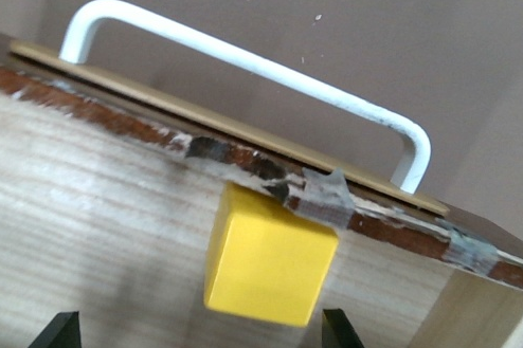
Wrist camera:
Taking the smooth yellow block seen at column 270, row 256 as reference, the handle seen at column 79, row 35 appears on the left side in the photo.
In this shot, the vertical image direction of the handle seen at column 79, row 35 with respect to the smooth yellow block seen at column 270, row 256 is up.
